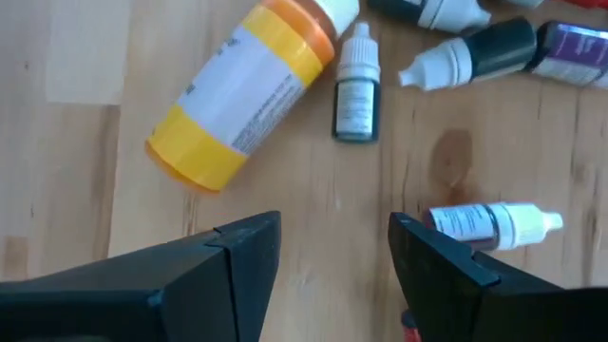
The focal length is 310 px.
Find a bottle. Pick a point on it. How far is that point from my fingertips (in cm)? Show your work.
Where the fingertips would meet: at (338, 225), depth ≈ 10.9 cm
Bottle: at (256, 76), depth ≈ 10.8 cm
Forward = object depth − fingertip depth = 10.8 − 10.9 = -0.1 cm
Right of the fingertips ≈ -2.9 cm
Down from the fingertips ≈ -5.2 cm
Total distance = √(forward² + right² + down²) = √((-0.1)² + (-2.9)² + (-5.2)²) = 6.0 cm
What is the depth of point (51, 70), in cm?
15.7
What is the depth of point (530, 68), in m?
0.119
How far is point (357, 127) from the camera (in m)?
0.118
